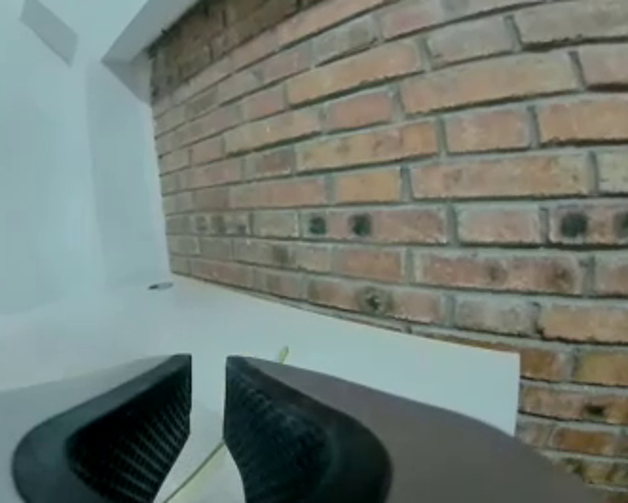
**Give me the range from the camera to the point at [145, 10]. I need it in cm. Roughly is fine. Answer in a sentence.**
Along the camera's viewing axis, the point at [145, 10] is 44 cm out.

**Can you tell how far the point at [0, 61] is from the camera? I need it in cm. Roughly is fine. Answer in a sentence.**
Looking through the camera, the point at [0, 61] is about 39 cm away.

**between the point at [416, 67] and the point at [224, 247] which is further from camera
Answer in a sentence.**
In this photo, of the point at [416, 67] and the point at [224, 247], the more distant one is the point at [224, 247].

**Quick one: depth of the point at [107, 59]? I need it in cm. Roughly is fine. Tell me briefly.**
The point at [107, 59] sits 57 cm from the camera.

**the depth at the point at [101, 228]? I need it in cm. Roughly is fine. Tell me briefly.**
The depth of the point at [101, 228] is 64 cm.

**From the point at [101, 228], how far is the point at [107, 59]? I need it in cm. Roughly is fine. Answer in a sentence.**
The real-world distance between the point at [101, 228] and the point at [107, 59] is approximately 51 cm.

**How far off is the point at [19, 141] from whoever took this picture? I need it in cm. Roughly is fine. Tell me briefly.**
The scene depth at the point at [19, 141] is 49 cm.

